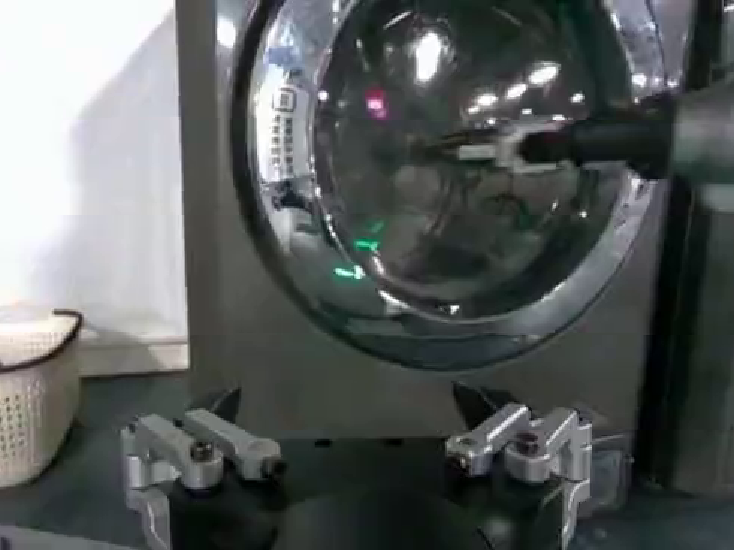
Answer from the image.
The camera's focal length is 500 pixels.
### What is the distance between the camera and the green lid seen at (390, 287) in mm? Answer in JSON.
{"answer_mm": null}

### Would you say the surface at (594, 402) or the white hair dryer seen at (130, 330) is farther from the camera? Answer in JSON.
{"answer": null}

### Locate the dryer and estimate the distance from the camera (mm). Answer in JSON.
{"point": [211, 286], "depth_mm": 578}

